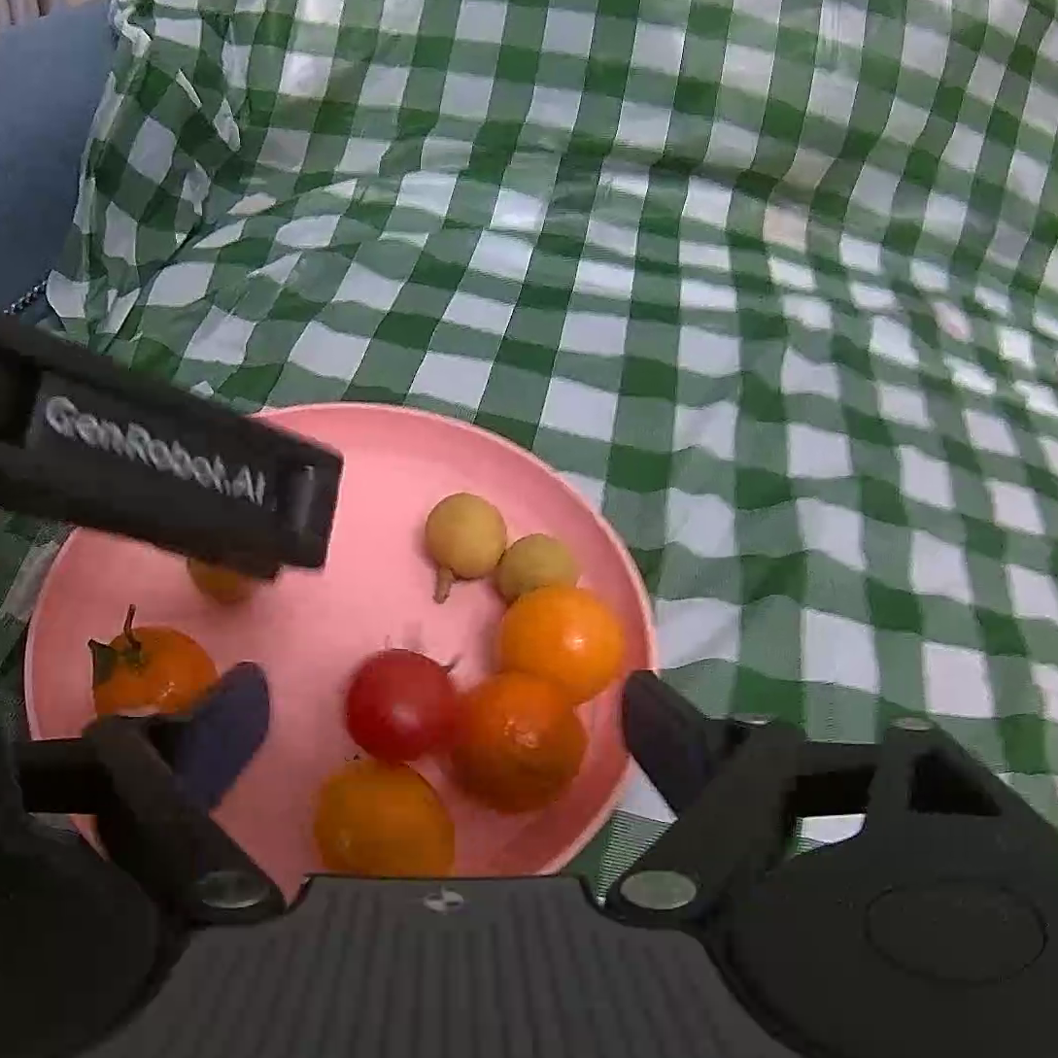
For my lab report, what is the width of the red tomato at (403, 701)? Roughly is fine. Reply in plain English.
Width-wise, the red tomato at (403, 701) comes in at 31mm.

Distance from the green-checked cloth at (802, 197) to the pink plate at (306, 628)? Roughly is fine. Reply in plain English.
The straight-line distance between the pink plate at (306, 628) and the green-checked cloth at (802, 197) is 448mm.

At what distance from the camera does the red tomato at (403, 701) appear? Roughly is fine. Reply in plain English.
In camera coordinates, the red tomato at (403, 701) has a depth of 187mm.

